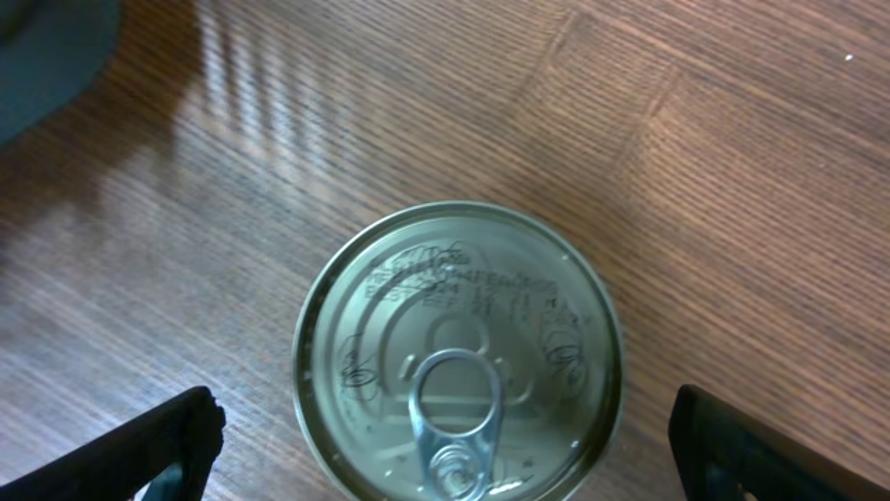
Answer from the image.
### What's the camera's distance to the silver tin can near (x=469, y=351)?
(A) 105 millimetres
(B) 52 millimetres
A

